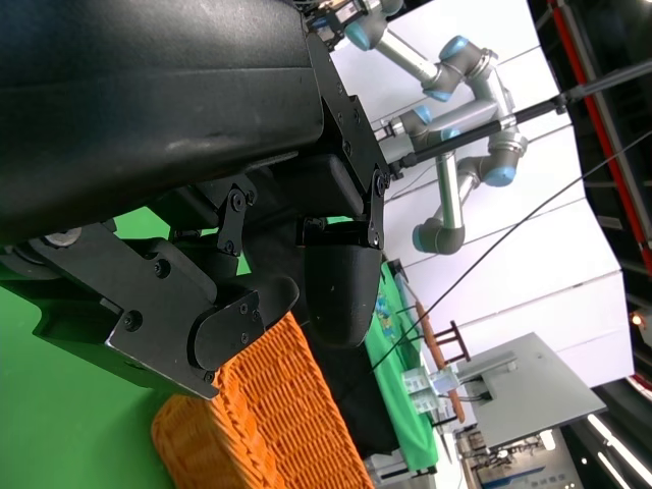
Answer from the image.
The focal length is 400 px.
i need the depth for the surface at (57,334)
8.0 cm
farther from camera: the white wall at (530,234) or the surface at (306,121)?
The white wall at (530,234)
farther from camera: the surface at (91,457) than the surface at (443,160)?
Nope
